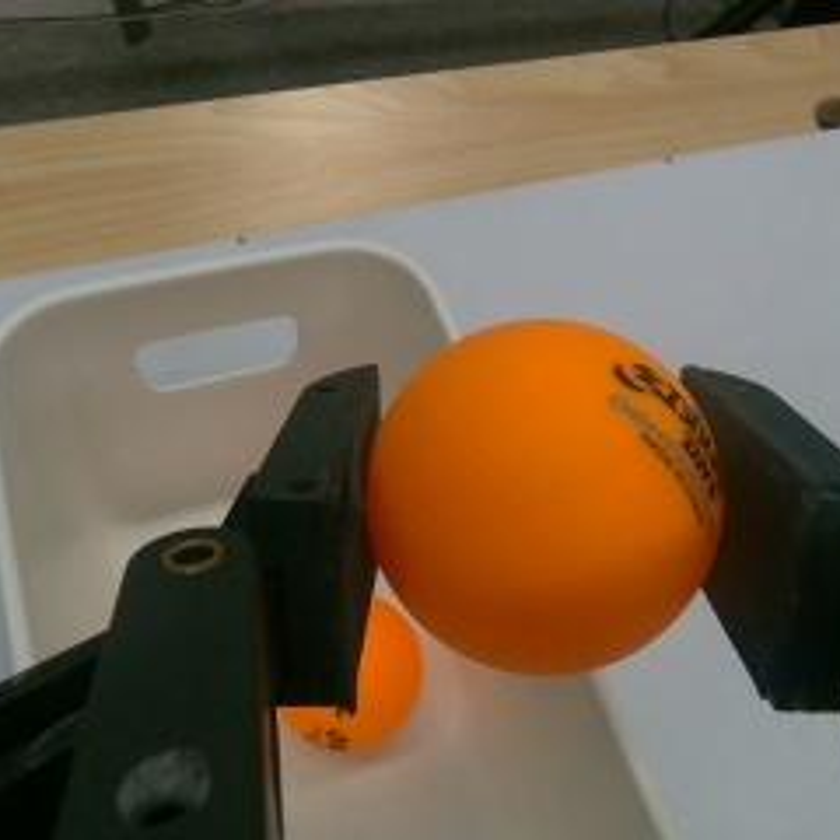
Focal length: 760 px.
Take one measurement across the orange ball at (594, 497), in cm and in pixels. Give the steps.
Real size ≈ 4.1 cm
Endpoints: (369, 497), (722, 497)
Size in pixels = 722 − 369 = 353 px
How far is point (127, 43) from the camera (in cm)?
132.8
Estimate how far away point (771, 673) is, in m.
0.08
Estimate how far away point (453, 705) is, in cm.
22.1
